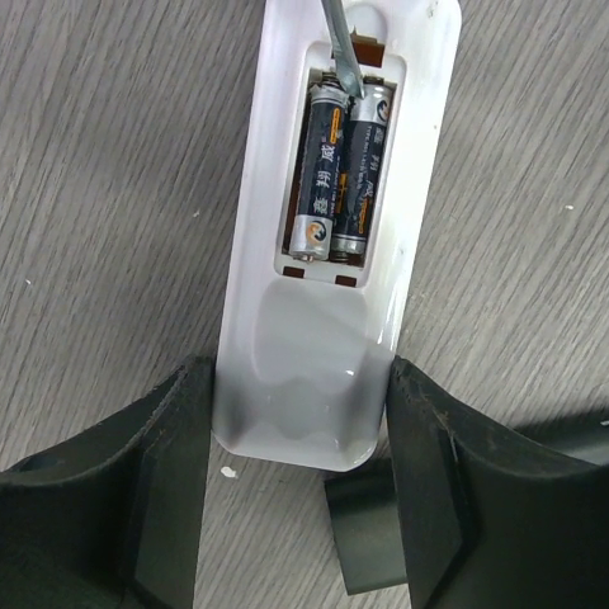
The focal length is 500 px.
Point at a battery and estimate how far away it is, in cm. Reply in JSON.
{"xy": [312, 231], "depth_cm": 12.4}
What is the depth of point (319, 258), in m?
0.127
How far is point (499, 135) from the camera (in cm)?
14.4
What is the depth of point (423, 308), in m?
0.153
